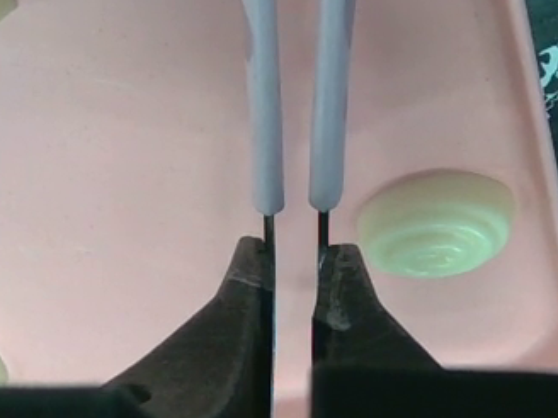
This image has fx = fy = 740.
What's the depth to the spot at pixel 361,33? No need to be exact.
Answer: roughly 6 in
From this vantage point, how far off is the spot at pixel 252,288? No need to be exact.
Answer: roughly 5 in
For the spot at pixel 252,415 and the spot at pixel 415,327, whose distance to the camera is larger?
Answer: the spot at pixel 415,327
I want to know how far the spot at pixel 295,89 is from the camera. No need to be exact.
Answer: roughly 6 in
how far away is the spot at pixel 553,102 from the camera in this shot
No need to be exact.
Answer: roughly 6 in
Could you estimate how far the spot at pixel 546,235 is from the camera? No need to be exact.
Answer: roughly 7 in
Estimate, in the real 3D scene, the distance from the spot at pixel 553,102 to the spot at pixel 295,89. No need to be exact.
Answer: roughly 2 in
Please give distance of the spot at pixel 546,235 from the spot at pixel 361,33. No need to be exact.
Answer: roughly 3 in
